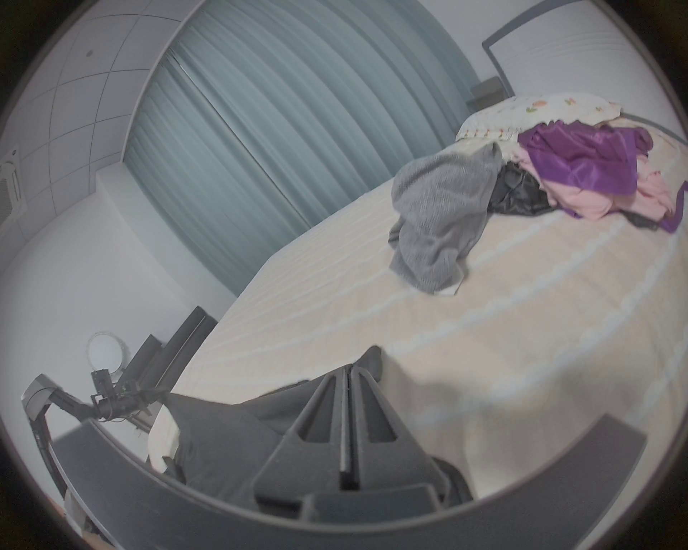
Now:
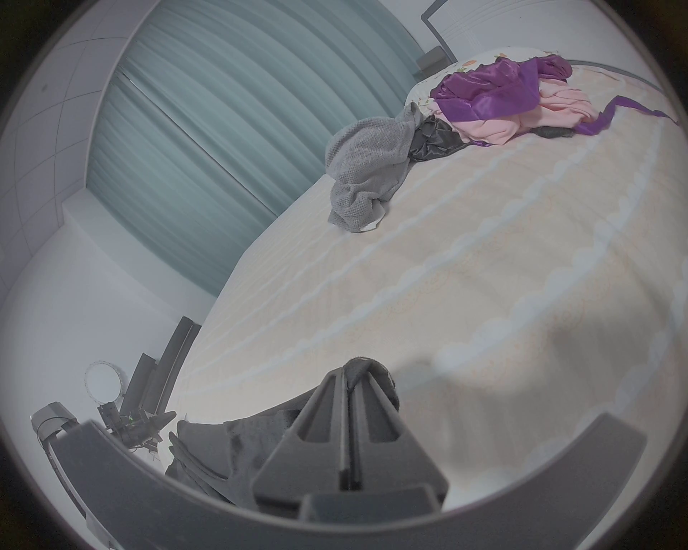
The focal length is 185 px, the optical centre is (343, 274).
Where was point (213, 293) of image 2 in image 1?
[232, 289]
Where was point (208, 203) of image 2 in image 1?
[242, 202]
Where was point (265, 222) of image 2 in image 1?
[297, 229]
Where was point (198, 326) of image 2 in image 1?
[212, 318]
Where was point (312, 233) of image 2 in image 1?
[360, 268]
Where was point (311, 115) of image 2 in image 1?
[360, 130]
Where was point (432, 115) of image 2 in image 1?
[516, 162]
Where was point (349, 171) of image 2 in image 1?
[432, 219]
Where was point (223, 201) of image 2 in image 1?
[258, 202]
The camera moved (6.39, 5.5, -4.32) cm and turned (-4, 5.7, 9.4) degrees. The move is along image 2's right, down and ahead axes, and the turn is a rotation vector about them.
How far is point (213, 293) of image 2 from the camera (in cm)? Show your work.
In image 1: (232, 289)
Lens distortion: too large to triangulate
Depth ≈ 228.0 cm
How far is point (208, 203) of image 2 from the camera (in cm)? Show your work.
In image 1: (242, 202)
Lens distortion: too large to triangulate
Depth ≈ 144.1 cm
